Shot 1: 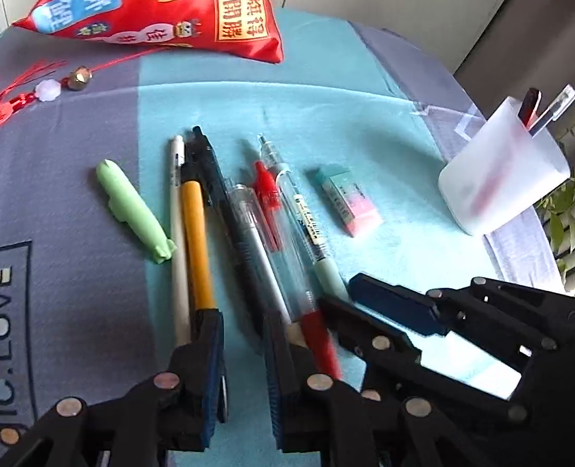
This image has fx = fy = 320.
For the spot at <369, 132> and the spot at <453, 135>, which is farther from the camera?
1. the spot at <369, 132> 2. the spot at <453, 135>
2. the spot at <453, 135>
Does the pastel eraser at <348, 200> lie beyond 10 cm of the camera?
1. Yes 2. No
1. Yes
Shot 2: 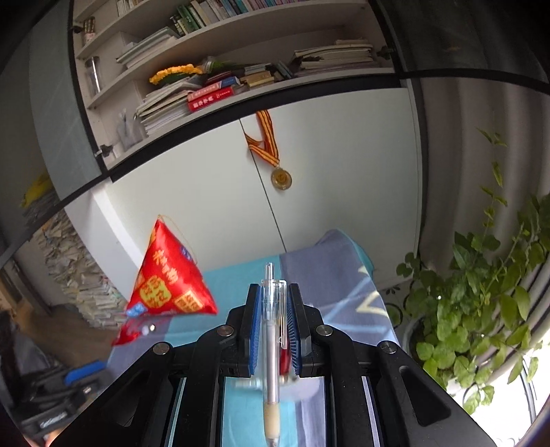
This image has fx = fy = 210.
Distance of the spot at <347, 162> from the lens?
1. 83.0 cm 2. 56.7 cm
2. 56.7 cm
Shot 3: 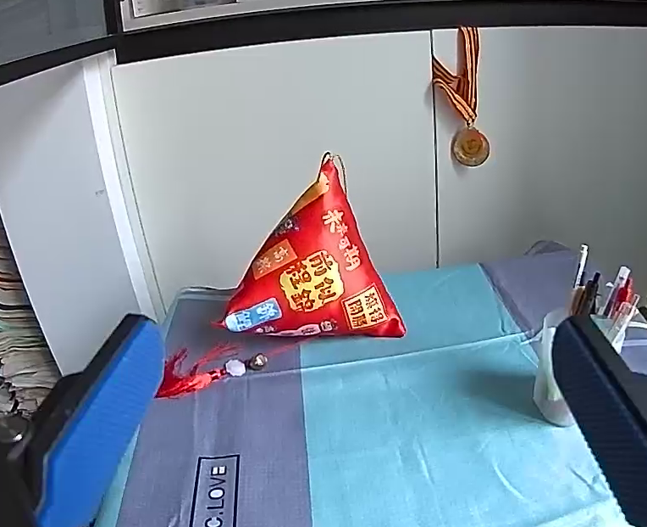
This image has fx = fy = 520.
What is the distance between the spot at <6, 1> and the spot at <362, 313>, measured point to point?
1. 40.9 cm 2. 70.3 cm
2. 70.3 cm
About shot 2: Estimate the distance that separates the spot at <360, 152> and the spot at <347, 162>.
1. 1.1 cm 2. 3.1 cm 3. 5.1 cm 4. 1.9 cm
3. 5.1 cm
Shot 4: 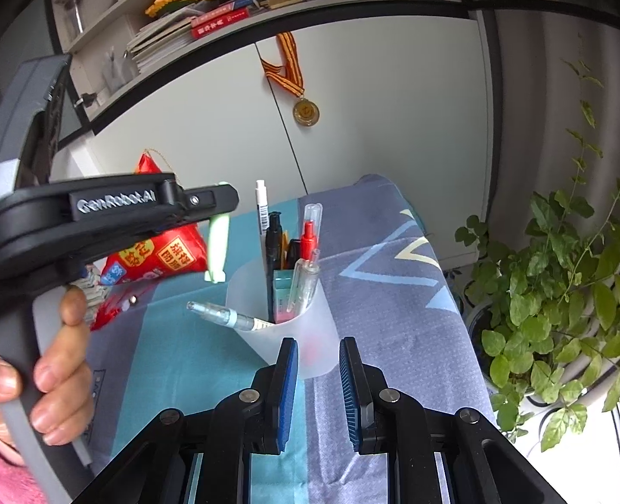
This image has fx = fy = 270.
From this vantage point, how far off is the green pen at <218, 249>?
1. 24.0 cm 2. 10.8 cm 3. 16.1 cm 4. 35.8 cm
3. 16.1 cm
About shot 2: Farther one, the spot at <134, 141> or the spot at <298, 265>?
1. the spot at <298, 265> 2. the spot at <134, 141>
2. the spot at <134, 141>
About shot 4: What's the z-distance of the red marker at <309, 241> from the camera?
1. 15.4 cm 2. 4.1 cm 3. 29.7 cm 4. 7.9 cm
1. 15.4 cm
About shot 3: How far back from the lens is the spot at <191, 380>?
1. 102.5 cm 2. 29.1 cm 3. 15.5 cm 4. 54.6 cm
4. 54.6 cm
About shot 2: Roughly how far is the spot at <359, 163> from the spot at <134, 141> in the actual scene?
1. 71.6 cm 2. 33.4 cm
1. 71.6 cm
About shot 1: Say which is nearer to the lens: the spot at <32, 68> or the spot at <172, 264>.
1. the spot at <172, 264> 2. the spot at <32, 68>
1. the spot at <172, 264>
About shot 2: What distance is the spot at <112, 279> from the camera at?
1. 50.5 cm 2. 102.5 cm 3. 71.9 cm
3. 71.9 cm
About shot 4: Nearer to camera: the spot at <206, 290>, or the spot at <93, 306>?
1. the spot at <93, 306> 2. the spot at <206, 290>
2. the spot at <206, 290>
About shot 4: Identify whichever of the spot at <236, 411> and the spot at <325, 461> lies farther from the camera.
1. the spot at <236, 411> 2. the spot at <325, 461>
2. the spot at <325, 461>
